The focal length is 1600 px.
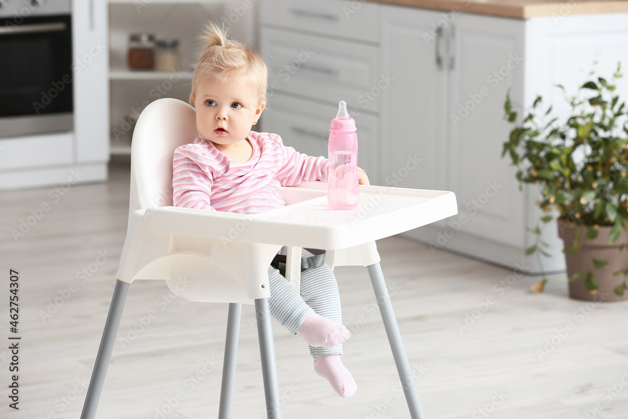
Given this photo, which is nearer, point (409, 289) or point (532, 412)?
point (532, 412)

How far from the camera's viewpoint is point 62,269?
507 centimetres

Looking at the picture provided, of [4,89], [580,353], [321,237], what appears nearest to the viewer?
[321,237]

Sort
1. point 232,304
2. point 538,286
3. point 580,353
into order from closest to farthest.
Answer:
point 232,304 → point 580,353 → point 538,286

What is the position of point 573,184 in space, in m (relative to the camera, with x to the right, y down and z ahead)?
(0.73, -0.07, 4.51)

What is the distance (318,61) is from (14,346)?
2755mm

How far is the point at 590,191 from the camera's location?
4.36 meters

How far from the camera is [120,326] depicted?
164 inches

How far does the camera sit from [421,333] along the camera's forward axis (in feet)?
13.6

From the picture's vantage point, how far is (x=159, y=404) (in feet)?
11.2

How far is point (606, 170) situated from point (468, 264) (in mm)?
941

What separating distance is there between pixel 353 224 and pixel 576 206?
2.44m

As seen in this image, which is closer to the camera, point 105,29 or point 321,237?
point 321,237

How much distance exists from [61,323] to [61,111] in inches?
111

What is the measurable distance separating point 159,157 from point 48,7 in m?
4.24

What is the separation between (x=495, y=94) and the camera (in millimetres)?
5011

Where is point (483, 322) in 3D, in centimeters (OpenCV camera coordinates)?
(46, 30, 431)

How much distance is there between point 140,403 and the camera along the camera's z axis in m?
3.43

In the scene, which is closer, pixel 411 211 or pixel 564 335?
pixel 411 211

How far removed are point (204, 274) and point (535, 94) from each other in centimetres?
252

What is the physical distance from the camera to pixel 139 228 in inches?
96.6

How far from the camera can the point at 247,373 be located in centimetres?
371

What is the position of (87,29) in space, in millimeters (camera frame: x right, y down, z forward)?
(-987, -783, 6964)
